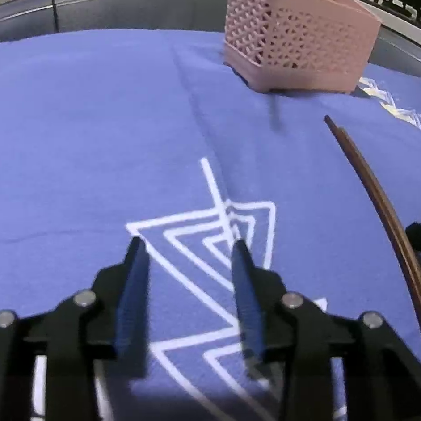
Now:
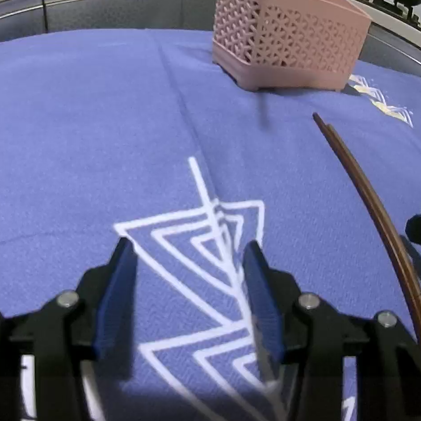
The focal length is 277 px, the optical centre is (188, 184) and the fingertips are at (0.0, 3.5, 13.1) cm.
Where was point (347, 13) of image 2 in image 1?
[357, 15]
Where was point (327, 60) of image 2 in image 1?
[338, 62]
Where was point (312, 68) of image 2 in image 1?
[323, 70]
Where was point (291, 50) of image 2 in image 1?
[302, 52]
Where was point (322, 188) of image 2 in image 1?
[333, 189]
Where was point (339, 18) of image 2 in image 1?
[350, 20]
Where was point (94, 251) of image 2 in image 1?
[108, 250]
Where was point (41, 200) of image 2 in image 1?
[54, 199]
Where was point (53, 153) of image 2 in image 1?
[66, 152]
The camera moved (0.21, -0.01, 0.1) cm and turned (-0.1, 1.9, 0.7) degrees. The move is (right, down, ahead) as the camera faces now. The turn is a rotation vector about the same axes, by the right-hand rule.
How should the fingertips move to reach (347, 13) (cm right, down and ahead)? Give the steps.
Same point in image 1: (357, 15)
Lens distortion: too large to triangulate
Estimated depth ≈ 20.3 cm
Right of the camera ≈ 15.8 cm
Down from the camera ≈ -17.1 cm
From the fingertips = (right, down, depth) - fingertips = (15.8, -17.1, 20.3) - (0.0, 3.5, 13.1) = (15.8, -20.6, 7.2) cm
Between the fingers? no
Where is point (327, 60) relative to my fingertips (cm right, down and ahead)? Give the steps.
Same point in image 1: (338, 62)
Lens distortion: too large to triangulate
Estimated depth ≈ 24.4 cm
Right of the camera ≈ 14.7 cm
Down from the camera ≈ -13.1 cm
From the fingertips = (right, down, depth) - fingertips = (14.7, -13.1, 24.4) - (0.0, 3.5, 13.1) = (14.7, -16.6, 11.3) cm
Between the fingers? no
